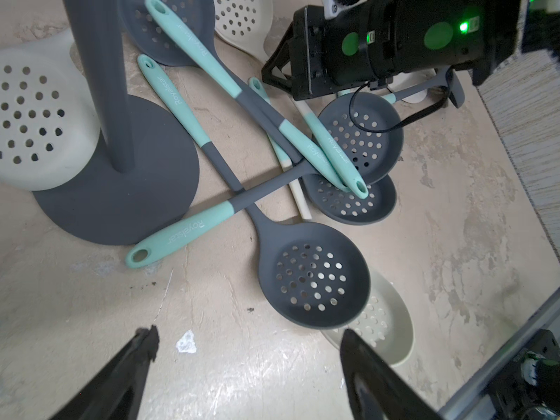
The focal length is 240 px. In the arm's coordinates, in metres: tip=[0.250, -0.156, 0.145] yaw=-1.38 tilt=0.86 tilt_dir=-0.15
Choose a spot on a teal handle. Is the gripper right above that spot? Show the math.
Teal handle: at (170, 238)
Spot straight below the gripper: (195, 312)
Error right in the picture: about -0.028 m
Error up in the picture: about 0.057 m
Picture right, in the arm's axes = (cos(yaw), sin(yaw)) = (cos(-1.38), sin(-1.38)) = (0.190, -0.982)
Picture up, in the arm's axes = (-sin(yaw), cos(yaw)) = (0.982, 0.190)
Move = error right * picture right + error up * picture up = -0.028 * (0.190, -0.982) + 0.057 * (0.982, 0.190) = (0.051, 0.038) m
New position = tip + move = (0.250, -0.156) + (0.051, 0.038) = (0.301, -0.118) m
Length of the move = sqrt(0.051^2 + 0.038^2) = 0.064 m
Lined up (within 0.02 m)? 0.064 >= 0.02, so no
